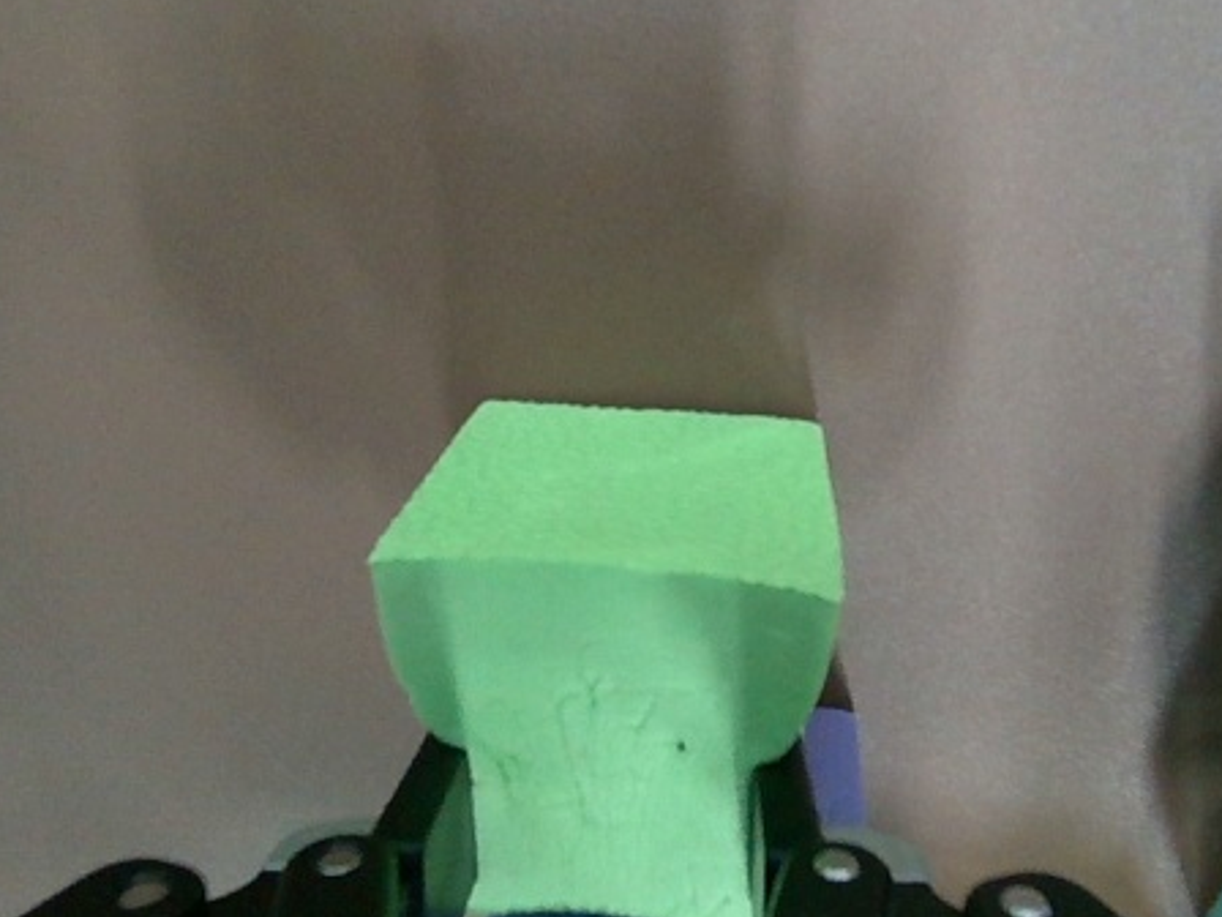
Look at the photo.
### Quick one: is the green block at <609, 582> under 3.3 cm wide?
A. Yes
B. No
B. No

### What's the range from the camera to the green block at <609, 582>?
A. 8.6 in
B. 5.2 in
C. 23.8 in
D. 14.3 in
B. 5.2 in

